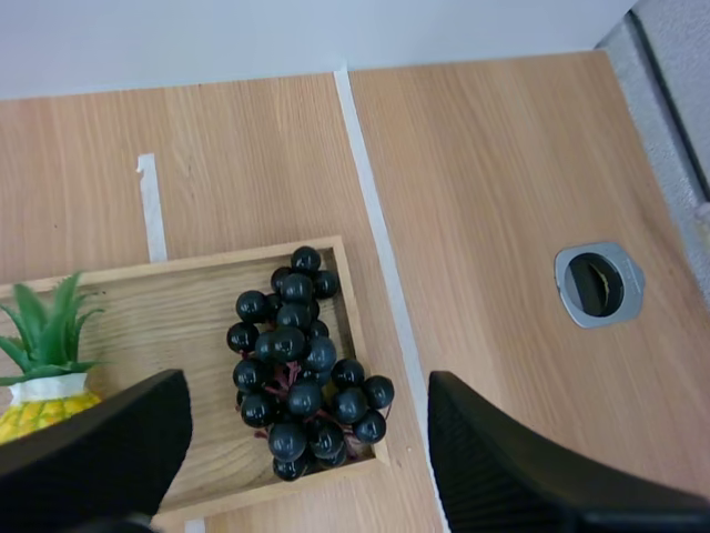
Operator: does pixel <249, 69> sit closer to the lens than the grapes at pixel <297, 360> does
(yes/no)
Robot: No.
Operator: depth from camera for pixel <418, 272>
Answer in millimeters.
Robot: That's 339 millimeters.
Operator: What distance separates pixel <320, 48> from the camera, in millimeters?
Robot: It's about 342 millimeters away.
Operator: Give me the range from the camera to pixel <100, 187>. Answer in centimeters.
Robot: Looks like 31.5 centimeters.
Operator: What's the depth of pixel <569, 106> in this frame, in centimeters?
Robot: 40.2 centimeters or so.
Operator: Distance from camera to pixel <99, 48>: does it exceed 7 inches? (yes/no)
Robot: Yes.
